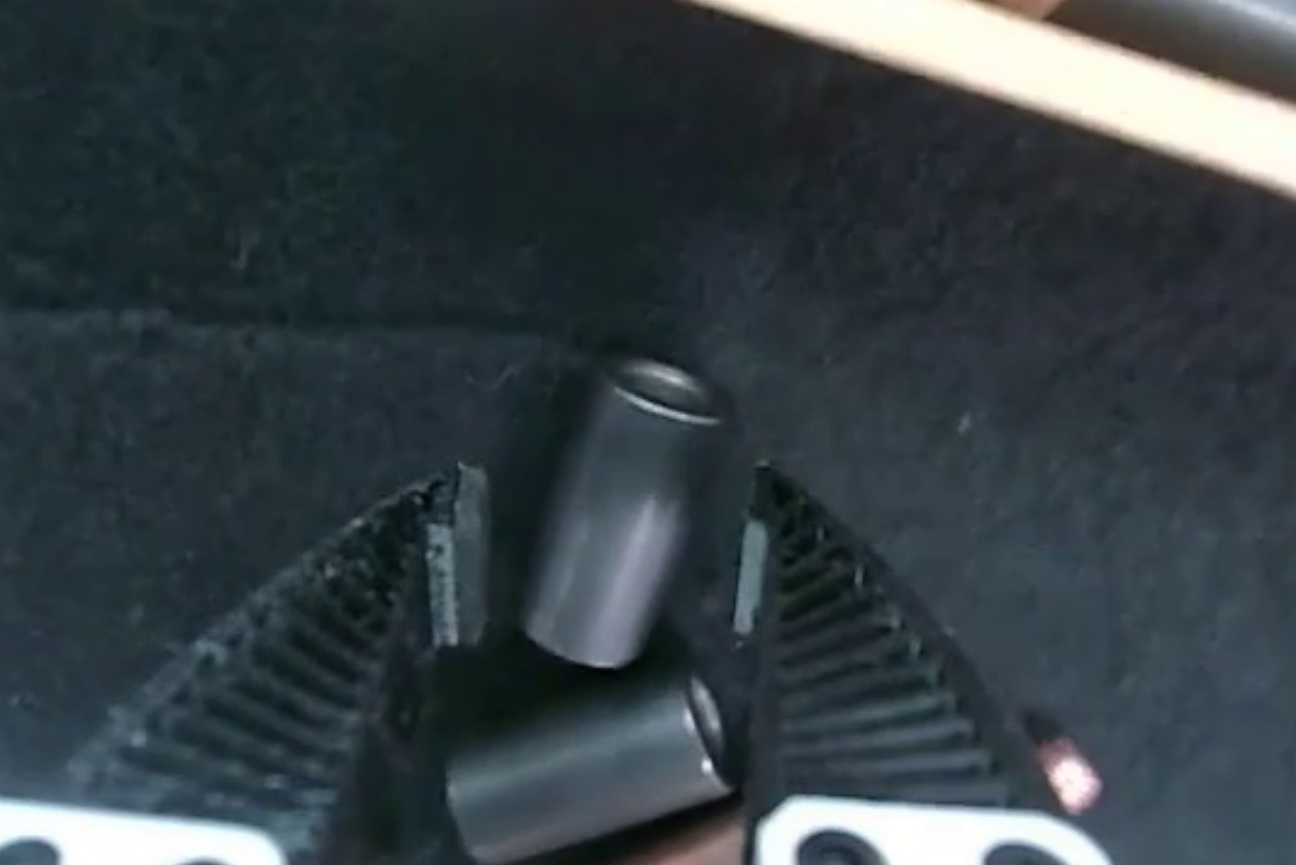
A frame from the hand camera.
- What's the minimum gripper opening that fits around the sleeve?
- 0.7 inches
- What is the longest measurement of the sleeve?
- 1.5 inches
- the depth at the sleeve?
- 5.2 inches
